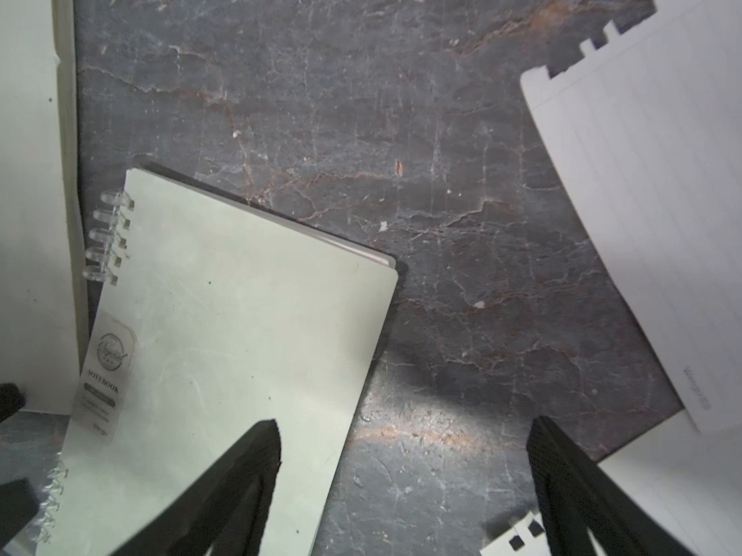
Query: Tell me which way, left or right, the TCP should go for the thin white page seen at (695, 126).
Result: right
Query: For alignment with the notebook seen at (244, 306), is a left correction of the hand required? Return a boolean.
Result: true
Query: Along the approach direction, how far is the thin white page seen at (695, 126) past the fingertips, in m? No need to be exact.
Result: 0.06 m
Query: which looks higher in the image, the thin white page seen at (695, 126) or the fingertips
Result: the thin white page seen at (695, 126)
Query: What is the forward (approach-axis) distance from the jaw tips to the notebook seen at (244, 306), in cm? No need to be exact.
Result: 7 cm
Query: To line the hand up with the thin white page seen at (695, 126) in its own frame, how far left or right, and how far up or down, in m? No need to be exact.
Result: right: 0.11 m and up: 0.08 m
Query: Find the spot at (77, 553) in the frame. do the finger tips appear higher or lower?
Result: higher
